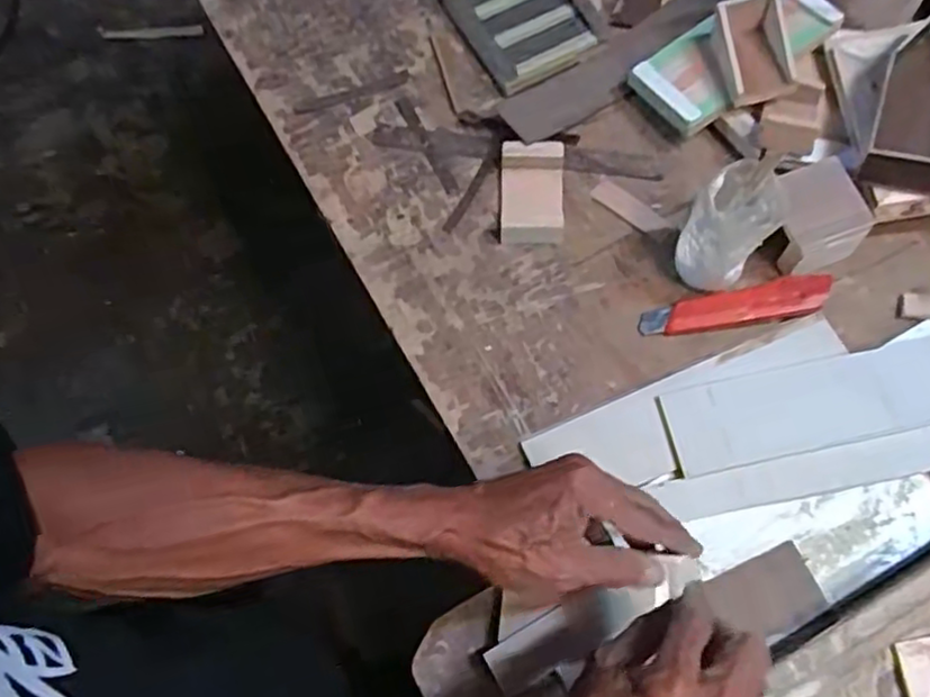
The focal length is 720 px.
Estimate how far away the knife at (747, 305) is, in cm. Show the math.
Edges: (638, 325), (831, 289)
True size parallel to the image plane ≈ 15.6 cm
Size in pixels = sqrt((831 - 638)^2 + (325 - 289)^2) = 196 px
Distance = focal length * true size / size in pixels = 720 * 15.6 / 196 = 57.3 cm
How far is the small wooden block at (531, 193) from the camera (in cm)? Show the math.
Edges: (532, 143), (532, 245)
True size parallel to the image plane ≈ 8.5 cm
Size in pixels = 245 - 143 = 102 px
Distance = focal length * true size / size in pixels = 720 * 8.5 / 102 = 60.0 cm
